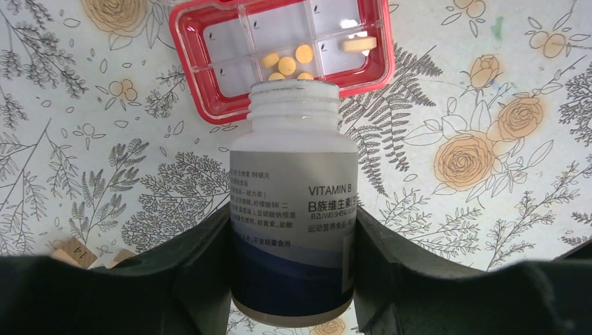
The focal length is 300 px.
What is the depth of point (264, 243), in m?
0.100
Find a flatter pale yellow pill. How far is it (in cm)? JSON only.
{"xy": [286, 66], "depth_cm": 17.2}
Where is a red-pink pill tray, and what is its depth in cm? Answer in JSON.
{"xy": [229, 31], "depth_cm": 17.0}
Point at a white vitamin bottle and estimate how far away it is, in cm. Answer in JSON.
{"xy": [292, 157], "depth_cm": 9.6}
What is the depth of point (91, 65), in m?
0.185
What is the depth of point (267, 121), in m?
0.105
